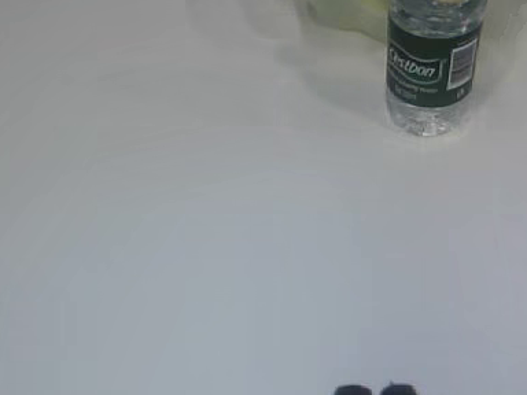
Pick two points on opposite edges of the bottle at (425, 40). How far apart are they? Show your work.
Actual size ≈ 5.7 cm
Edge pixels: (388, 38), (478, 45)
Apparent size = √((478 − 388)² + (45 − 38)²) = 90 px
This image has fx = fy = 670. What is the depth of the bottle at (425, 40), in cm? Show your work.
Depth = focal length × actual size / apparent size = 670 × 5.7 / 90 = 42.4 cm
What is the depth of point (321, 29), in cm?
55.4
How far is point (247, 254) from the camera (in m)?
0.416
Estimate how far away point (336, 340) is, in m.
0.380
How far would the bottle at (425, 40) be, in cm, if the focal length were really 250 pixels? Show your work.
Depth = focal length × actual size / apparent size = 250 × 5.7 / 90 = 15.8 cm
